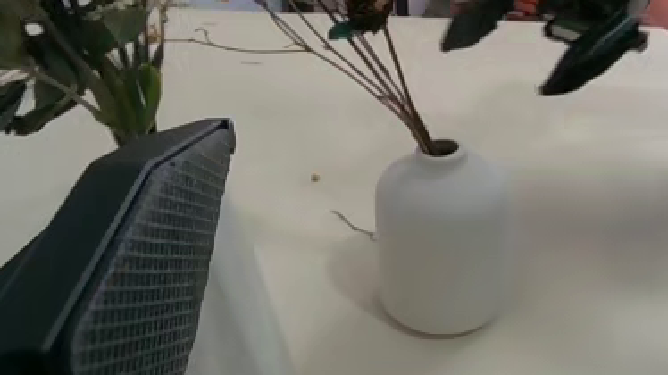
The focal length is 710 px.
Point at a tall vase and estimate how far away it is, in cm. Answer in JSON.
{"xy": [440, 206], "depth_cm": 34.8}
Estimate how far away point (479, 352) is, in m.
0.370
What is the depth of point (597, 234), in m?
0.463
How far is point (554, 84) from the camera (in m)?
0.439
